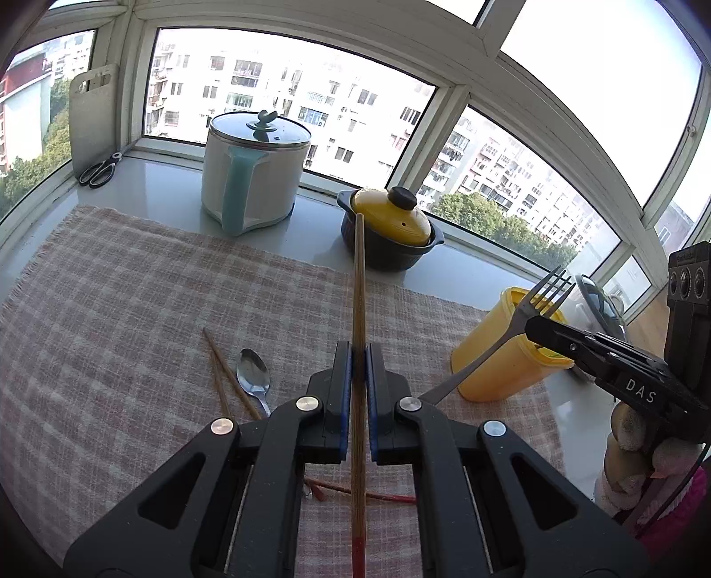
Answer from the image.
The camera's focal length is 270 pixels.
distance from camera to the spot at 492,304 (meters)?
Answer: 0.538
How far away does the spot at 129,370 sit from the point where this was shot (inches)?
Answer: 7.9
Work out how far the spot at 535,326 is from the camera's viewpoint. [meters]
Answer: 0.146
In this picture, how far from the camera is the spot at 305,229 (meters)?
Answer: 0.472
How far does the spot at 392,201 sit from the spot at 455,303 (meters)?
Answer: 0.221
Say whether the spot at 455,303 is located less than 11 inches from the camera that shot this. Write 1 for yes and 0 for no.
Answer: 0
